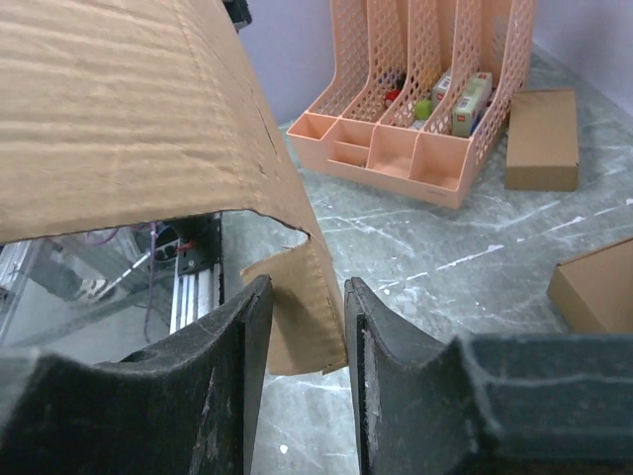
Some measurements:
Checking the spot at pixel [548, 436] against the spot at pixel [535, 180], the one with less depth is the spot at pixel [548, 436].
The spot at pixel [41, 311] appears at a camera distance of 0.835 metres.
The range offset of the spot at pixel [516, 132] beyond the spot at pixel [588, 297] is 0.190 metres.
Between the spot at pixel [516, 132] and the spot at pixel [588, 297], the distance is 0.296 metres.
The segment joining the spot at pixel [597, 47] and the spot at pixel [500, 231] has a length of 0.383 metres.
Comparing the spot at pixel [597, 47] with the spot at pixel [500, 231], the nearer to the camera is the spot at pixel [500, 231].
From the spot at pixel [548, 436] to the spot at pixel [535, 180] it is 0.624 metres.
